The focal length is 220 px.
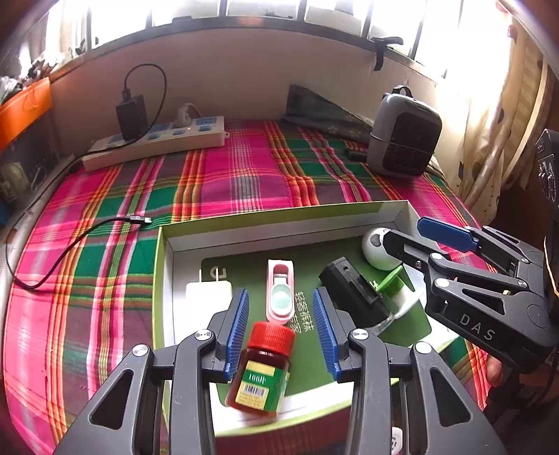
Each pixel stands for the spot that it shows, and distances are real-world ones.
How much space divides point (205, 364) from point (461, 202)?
1.574 feet

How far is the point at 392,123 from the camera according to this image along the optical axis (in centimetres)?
23.3

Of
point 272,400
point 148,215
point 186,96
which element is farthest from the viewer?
point 186,96

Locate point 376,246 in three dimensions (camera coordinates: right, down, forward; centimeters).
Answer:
(8.9, 0.8, 18.1)

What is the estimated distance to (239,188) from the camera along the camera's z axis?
0.757ft

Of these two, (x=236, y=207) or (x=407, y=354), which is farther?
(x=236, y=207)

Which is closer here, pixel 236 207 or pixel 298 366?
pixel 298 366

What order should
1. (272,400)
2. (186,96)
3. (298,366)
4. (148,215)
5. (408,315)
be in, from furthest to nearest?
1. (186,96)
2. (148,215)
3. (408,315)
4. (298,366)
5. (272,400)

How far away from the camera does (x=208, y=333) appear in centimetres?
7.8

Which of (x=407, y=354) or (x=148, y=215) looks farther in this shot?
(x=148, y=215)

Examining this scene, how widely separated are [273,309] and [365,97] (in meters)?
0.461

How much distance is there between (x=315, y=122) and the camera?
0.373 metres

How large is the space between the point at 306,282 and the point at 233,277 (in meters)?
0.059

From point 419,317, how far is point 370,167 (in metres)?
0.232

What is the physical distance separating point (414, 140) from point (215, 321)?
0.330m

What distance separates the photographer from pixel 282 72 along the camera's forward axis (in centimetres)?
31.6

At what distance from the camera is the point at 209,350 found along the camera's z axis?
0.073 m

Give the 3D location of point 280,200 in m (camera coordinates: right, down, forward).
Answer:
(0.001, -0.041, 0.232)

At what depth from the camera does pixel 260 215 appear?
0.170m

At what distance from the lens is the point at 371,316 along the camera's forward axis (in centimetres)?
13.7

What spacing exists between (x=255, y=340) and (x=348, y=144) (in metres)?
0.367

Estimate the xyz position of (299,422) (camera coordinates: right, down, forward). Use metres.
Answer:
(0.011, 0.095, 0.080)

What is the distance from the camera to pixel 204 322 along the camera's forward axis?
122 millimetres
